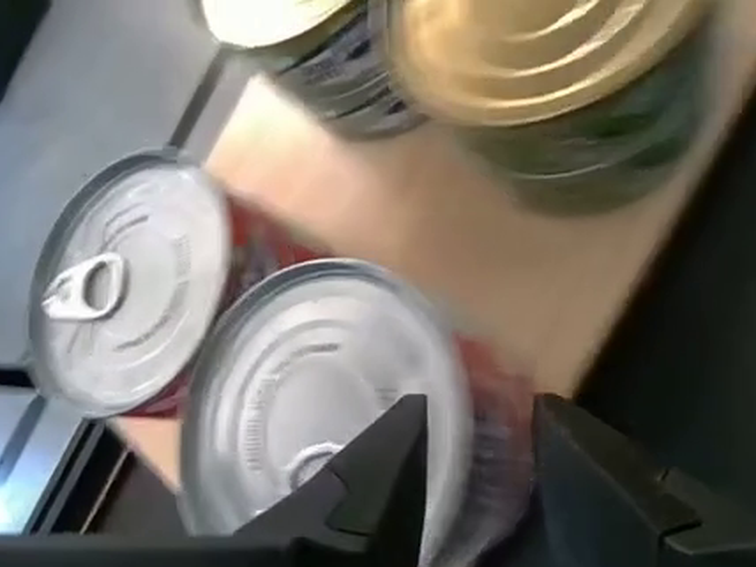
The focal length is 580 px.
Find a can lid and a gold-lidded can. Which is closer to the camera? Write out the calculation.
Can lid: pixel (135, 262), depth ≈ 17.2 cm
Gold-lidded can: pixel (562, 82), depth ≈ 12.5 cm
Compare the depths: 12.5 < 17.2
Closer to the camera: gold-lidded can
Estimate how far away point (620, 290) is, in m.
0.174
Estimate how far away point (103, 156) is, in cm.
177.0
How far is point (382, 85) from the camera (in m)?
0.185
